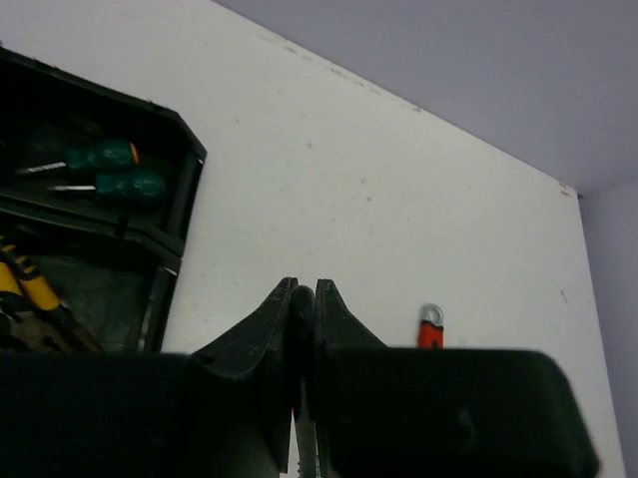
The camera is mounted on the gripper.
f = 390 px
Question: whats closer to the camera the spot at (103,32) or the spot at (428,35)
(A) the spot at (428,35)
(B) the spot at (103,32)
Answer: B

Question: whats closer to the camera the spot at (116,82) or the spot at (415,47)
(A) the spot at (415,47)
(B) the spot at (116,82)
Answer: B

Question: whats closer to the camera the spot at (377,102) or the spot at (568,219)
(A) the spot at (377,102)
(B) the spot at (568,219)
Answer: A

Question: Where along the depth axis is the spot at (549,39), counting from the camera?
(A) 20 inches
(B) 13 inches
Answer: A

Question: Say how far the spot at (549,39) is from the spot at (428,35).
(A) 6 inches
(B) 9 inches
Answer: A

Question: Distance from the spot at (103,32) to the spot at (415,47)?
(A) 15 inches
(B) 64 inches
(C) 31 inches
Answer: A

Question: Between the spot at (377,102) and the spot at (568,219), how far is it?
(A) 19 inches
(B) 68 inches
(C) 36 inches
Answer: A

